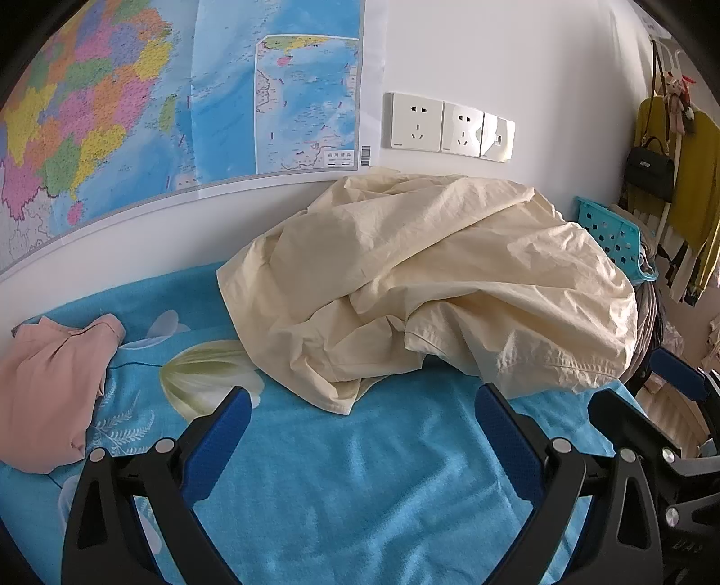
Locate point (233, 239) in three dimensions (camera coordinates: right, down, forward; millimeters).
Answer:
(-156, -86, 315)

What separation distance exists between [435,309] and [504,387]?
88 mm

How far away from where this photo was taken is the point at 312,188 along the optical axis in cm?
31.7

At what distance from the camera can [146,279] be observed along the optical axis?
288 millimetres

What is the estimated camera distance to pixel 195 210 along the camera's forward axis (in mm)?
276

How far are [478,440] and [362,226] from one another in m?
0.213

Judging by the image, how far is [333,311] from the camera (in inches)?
9.48

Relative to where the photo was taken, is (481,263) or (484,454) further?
(481,263)

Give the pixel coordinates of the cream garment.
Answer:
(432,279)

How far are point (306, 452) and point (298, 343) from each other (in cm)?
8.9

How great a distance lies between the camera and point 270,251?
274 millimetres

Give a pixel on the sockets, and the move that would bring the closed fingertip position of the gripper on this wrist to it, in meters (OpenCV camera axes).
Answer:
(446, 124), offset (0.122, -0.291, 0.182)

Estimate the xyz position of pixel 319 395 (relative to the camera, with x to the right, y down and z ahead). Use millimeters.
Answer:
(-31, 70, 214)

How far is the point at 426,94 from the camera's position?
0.921 feet

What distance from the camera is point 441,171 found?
358mm

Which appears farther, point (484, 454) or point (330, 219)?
point (330, 219)

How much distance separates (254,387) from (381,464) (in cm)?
13.0

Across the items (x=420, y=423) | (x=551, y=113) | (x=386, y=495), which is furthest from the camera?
(x=551, y=113)

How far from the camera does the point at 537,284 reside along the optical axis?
0.218 metres
